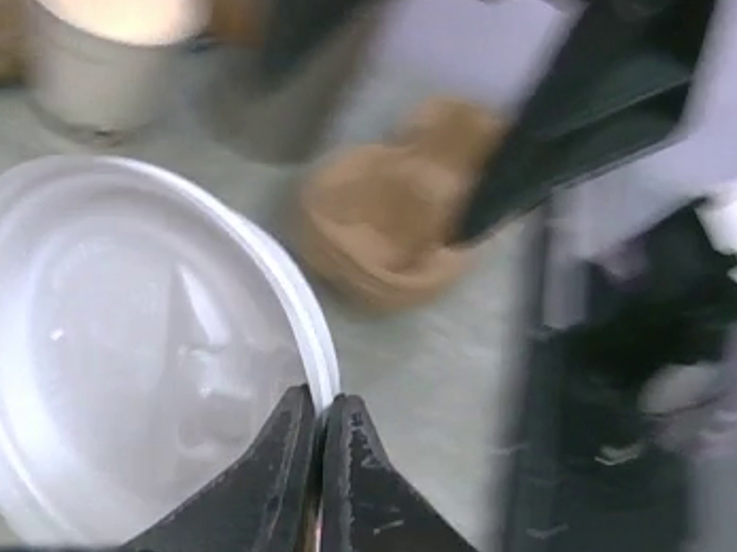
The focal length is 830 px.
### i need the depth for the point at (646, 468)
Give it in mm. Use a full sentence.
The camera sees the point at (646, 468) at a depth of 575 millimetres.

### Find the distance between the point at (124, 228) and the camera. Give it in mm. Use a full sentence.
The picture puts the point at (124, 228) at a depth of 164 millimetres.

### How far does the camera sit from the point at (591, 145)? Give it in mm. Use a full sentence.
The z-distance from the camera to the point at (591, 145) is 235 millimetres.

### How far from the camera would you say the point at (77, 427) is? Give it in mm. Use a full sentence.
The range from the camera to the point at (77, 427) is 170 millimetres.

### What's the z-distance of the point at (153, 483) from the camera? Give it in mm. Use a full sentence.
Along the camera's viewing axis, the point at (153, 483) is 167 millimetres out.

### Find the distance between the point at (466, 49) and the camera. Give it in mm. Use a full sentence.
The point at (466, 49) lies at roughly 785 millimetres from the camera.

